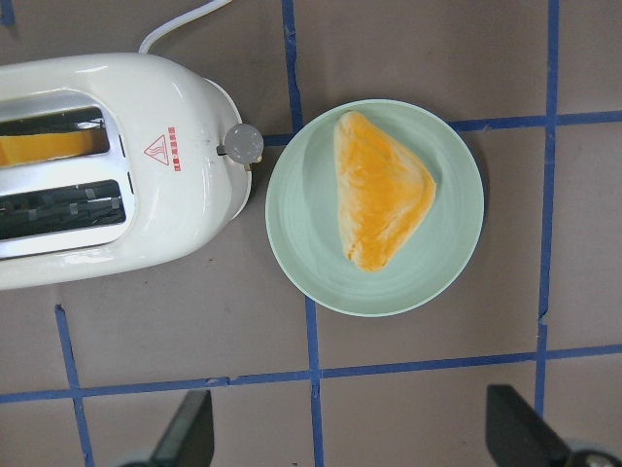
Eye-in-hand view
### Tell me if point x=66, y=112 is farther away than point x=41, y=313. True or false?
false

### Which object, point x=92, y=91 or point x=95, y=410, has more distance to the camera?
point x=95, y=410

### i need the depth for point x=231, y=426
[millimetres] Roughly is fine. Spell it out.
four hundred sixty-eight millimetres

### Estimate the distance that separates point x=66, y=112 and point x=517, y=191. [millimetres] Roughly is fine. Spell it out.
three hundred seventy-eight millimetres

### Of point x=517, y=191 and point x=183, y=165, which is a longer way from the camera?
point x=517, y=191

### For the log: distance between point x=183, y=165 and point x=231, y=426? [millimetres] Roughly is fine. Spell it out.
three hundred nineteen millimetres

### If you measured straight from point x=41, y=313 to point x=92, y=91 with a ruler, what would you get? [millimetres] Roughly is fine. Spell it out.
two hundred eighty-four millimetres

